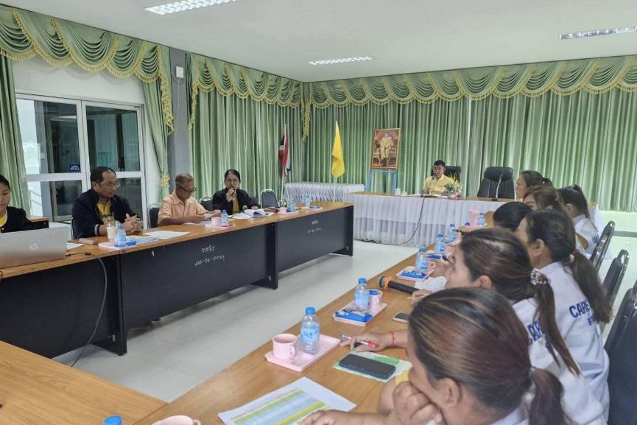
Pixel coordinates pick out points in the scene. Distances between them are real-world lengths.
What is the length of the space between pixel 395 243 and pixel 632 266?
283 cm

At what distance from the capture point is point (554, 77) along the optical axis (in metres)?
6.47

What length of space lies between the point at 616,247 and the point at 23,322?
7018mm

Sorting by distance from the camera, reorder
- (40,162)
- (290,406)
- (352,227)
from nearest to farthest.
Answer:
(290,406), (40,162), (352,227)

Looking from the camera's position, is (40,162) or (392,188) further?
(392,188)

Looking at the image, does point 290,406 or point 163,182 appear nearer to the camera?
point 290,406

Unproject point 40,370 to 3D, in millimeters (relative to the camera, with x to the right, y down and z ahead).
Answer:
(-843, 481, 1256)

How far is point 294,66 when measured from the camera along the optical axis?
6.83 meters

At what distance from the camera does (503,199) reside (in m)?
5.58

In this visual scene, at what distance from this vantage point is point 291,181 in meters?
8.44

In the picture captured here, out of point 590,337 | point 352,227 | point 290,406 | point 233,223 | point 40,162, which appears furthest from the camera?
point 352,227

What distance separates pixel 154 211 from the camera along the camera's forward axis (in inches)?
158

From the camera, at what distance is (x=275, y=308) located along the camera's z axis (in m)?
3.60

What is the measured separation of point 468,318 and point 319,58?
19.9 feet

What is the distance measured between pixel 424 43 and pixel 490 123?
242cm

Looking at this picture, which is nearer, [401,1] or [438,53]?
[401,1]

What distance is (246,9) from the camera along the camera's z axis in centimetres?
407

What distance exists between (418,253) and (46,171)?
423 centimetres

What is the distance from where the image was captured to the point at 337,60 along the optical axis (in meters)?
6.37

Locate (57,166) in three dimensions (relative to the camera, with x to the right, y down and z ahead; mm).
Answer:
(-2960, -517, 4687)

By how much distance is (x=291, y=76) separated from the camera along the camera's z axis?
7.70 meters

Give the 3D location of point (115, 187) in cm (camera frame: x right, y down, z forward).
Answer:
(-164, -20, 334)

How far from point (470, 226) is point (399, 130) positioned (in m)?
4.45
